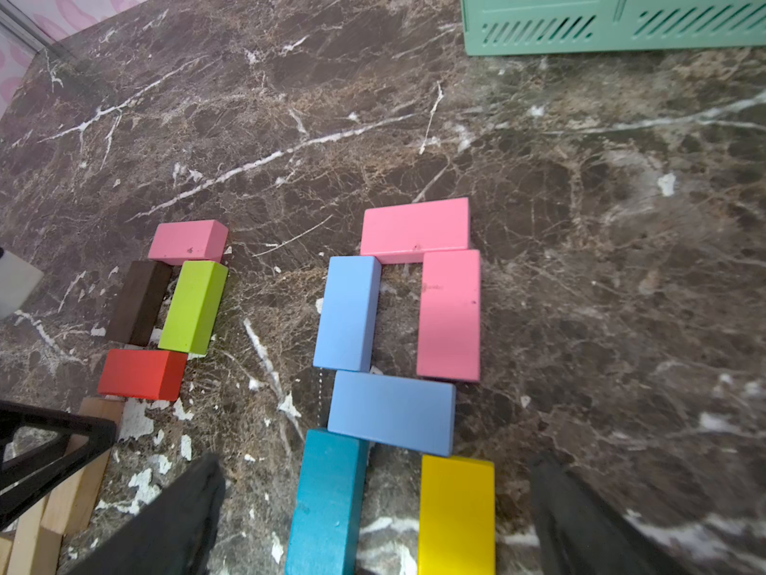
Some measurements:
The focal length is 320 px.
Question: Work out how much the end effector should move sideways and vertically to point at the pink block seen at (186, 241). (Unit: m)
Answer: 0.143 m left; 0.009 m up

Question: how far ahead of the gripper tips is the pink block seen at (186, 241) along its axis
(Unit: m)
Answer: 0.169 m

